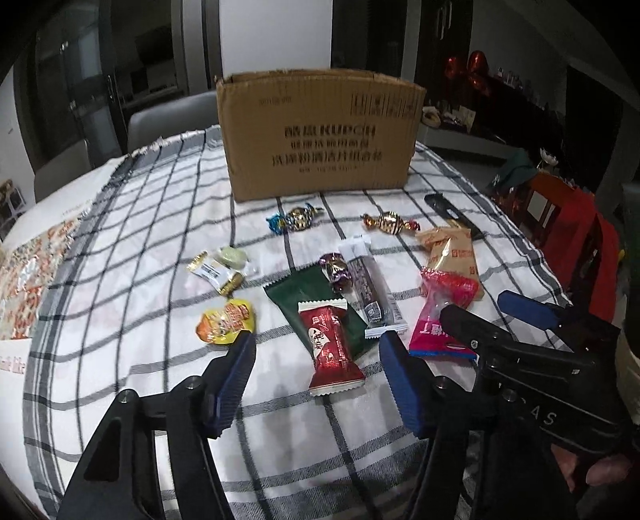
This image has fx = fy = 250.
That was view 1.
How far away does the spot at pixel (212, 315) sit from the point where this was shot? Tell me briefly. Close to 17.2 cm.
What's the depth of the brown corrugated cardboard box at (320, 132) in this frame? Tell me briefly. Estimated at 23.7 cm.
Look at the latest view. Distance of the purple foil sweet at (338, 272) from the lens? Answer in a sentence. The purple foil sweet at (338, 272) sits about 19.6 cm away.
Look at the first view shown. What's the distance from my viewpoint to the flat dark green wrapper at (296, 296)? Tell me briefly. 19.4 cm from the camera.
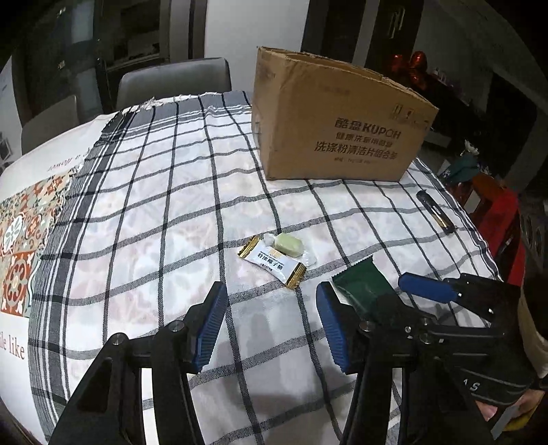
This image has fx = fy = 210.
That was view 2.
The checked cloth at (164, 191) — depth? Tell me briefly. About 23.0 cm.
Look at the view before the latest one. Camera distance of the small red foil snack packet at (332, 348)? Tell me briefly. 14.5 cm.
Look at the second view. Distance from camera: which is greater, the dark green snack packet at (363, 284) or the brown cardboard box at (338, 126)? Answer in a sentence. The farther one is the brown cardboard box.
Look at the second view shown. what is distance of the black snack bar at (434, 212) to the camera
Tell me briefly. Looks like 26.1 cm.
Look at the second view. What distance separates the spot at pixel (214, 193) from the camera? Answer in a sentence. It's roughly 23.5 cm from the lens.
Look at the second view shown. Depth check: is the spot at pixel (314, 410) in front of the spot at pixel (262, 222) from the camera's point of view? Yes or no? Yes
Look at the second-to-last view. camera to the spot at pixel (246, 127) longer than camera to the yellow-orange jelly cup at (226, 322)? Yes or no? Yes
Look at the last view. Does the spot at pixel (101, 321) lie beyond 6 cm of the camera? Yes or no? Yes
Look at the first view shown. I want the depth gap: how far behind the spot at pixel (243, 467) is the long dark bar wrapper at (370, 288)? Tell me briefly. Roughly 7.2 cm farther from the camera.
